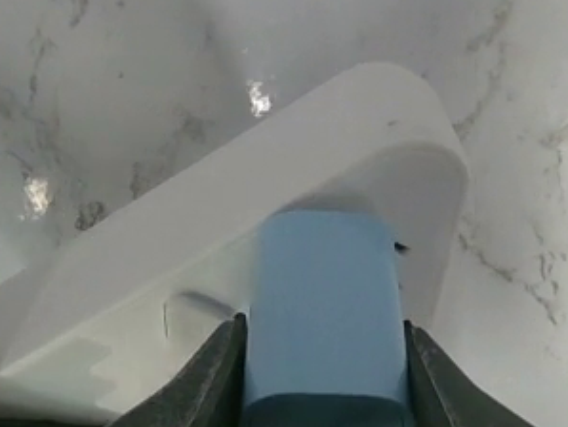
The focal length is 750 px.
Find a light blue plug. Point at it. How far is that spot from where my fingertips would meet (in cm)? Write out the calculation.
Where the fingertips would meet: at (324, 344), depth ≈ 14.9 cm
Light blue plug: at (326, 391), depth ≈ 11.7 cm
Forward = object depth - fingertip depth = 11.7 - 14.9 = -3.2 cm
Right of the fingertips ≈ 0.1 cm
Down from the fingertips ≈ 0.3 cm
Total distance = sqrt(forward^2 + right^2 + down^2) = sqrt((-3.2)^2 + 0.1^2 + 0.3^2) = 3.2 cm
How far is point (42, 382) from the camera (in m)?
0.160
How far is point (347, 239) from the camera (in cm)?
14.6
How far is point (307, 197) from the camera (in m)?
0.151
